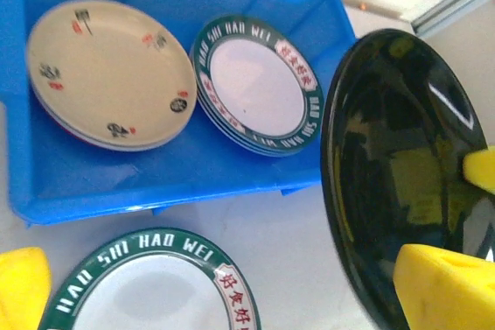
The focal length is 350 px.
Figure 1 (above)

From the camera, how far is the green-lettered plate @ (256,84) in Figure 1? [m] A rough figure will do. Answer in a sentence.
Looking through the camera, the green-lettered plate @ (256,84) in Figure 1 is about 0.41 m away.
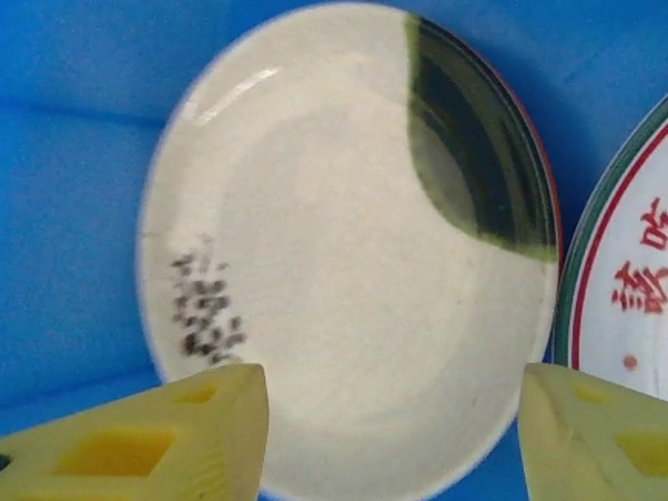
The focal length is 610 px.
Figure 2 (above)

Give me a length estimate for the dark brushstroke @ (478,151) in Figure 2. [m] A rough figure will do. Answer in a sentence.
The true length of the dark brushstroke @ (478,151) in Figure 2, not its pixel size, is 0.06 m.
